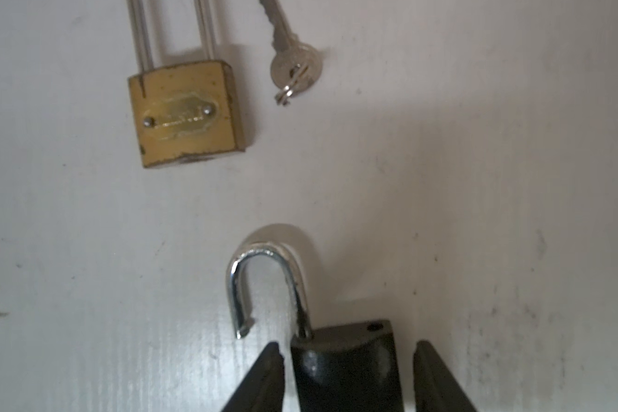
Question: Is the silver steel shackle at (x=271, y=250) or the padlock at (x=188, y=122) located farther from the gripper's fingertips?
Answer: the padlock

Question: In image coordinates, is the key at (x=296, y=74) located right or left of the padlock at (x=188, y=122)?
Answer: right

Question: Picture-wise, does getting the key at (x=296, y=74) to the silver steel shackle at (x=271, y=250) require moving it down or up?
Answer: down

